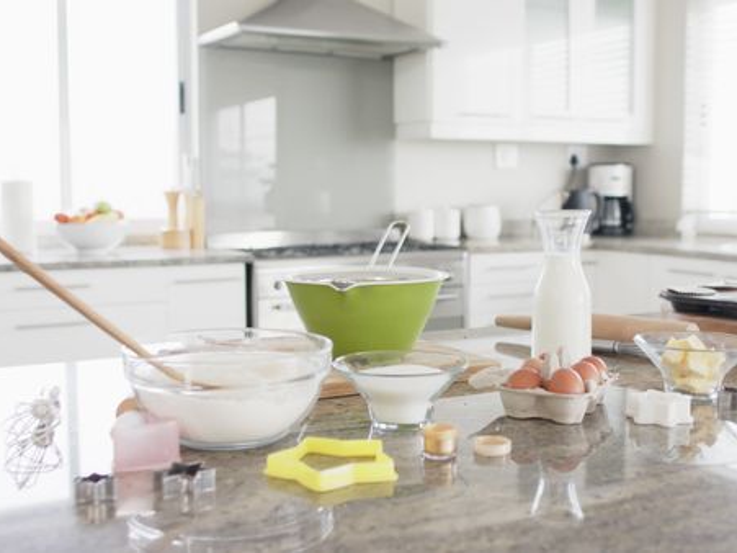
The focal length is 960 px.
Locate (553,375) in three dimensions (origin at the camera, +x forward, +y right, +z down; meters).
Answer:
(1.23, 0.24, 0.13)

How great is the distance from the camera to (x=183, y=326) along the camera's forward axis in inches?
141

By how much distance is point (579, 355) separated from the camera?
1.39m

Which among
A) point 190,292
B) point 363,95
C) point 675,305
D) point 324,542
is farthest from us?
point 363,95

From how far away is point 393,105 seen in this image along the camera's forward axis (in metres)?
4.64

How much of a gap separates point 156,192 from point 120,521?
3.54 m

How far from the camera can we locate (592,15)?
4.67 m

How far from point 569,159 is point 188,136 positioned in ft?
6.82

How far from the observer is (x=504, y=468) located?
1.02 metres

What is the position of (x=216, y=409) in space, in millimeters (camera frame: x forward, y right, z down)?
(1062, -165, 145)

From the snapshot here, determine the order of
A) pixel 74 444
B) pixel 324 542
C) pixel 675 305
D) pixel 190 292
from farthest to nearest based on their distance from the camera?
pixel 190 292 > pixel 675 305 > pixel 74 444 > pixel 324 542

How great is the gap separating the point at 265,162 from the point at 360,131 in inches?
19.8

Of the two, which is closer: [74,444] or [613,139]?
[74,444]

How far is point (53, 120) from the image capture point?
4.08m

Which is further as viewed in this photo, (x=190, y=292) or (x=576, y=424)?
(x=190, y=292)

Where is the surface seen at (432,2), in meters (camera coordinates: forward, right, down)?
(4.23, 0.28, -1.20)

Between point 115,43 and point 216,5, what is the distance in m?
0.46

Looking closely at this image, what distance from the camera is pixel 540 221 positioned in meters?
1.36

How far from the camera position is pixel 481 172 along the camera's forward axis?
4.92 meters

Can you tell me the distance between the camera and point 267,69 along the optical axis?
14.2 ft

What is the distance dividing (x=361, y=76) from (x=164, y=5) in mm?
940

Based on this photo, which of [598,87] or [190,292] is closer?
[190,292]

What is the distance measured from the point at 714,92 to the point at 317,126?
199 centimetres
